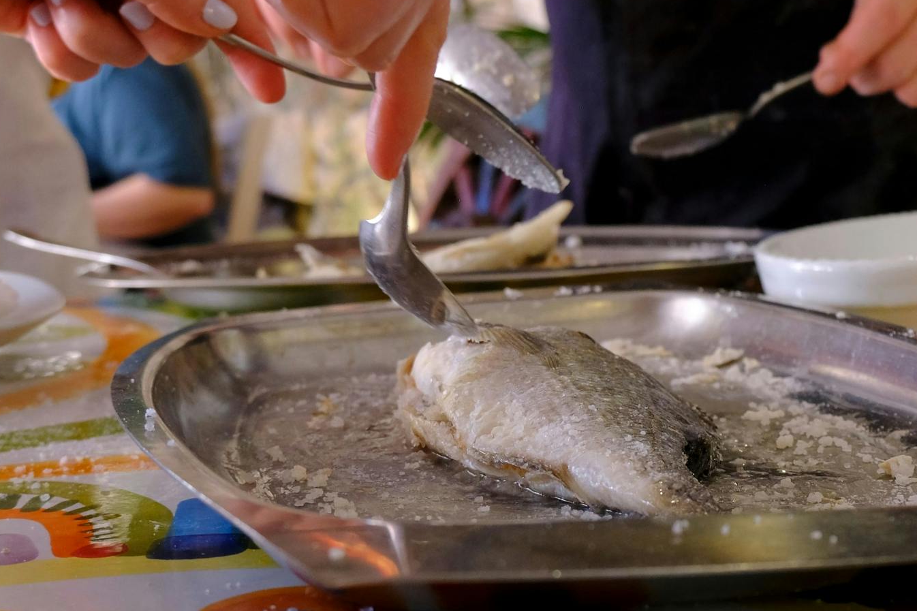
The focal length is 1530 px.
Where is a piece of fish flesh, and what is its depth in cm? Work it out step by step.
Location: (561, 420)
Edge pixels: (400, 368), (710, 466)
Apparent size = √((710 − 400)² + (466 − 368)²) = 325 px
Actual size ≈ 12.4 cm
Distance = focal length × actual size / apparent size = 1530 × 12.4 / 325 = 58.4 cm
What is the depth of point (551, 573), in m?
0.448
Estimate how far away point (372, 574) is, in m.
0.450
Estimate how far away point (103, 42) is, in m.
0.750
